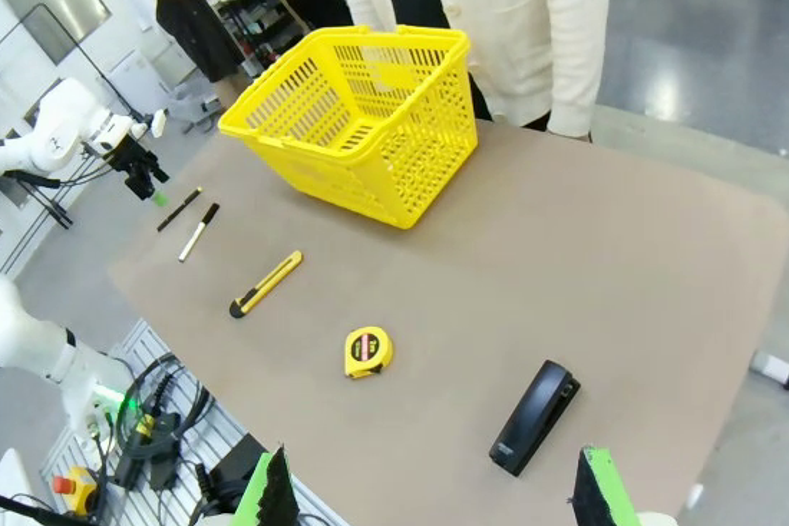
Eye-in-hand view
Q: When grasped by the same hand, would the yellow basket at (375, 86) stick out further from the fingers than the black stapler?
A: yes
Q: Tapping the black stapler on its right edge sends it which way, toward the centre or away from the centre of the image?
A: toward the centre
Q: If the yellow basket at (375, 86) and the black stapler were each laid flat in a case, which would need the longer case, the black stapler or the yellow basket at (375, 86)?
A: the yellow basket
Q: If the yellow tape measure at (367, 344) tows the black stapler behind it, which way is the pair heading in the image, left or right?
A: left
